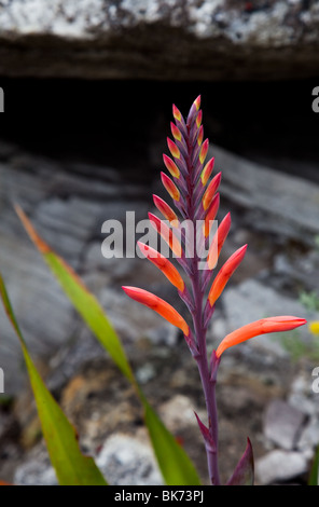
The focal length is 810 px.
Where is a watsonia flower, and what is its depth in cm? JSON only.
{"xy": [200, 284], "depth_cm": 46.2}
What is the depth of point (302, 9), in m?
0.810
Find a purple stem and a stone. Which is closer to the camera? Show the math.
Purple stem: at (199, 338), depth ≈ 46.1 cm
Stone: at (128, 462), depth ≈ 79.9 cm
Comparison: 46.1 < 79.9
Answer: purple stem
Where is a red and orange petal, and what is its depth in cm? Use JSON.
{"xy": [260, 330], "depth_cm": 45.9}
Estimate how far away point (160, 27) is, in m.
0.824
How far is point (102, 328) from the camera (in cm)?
59.8
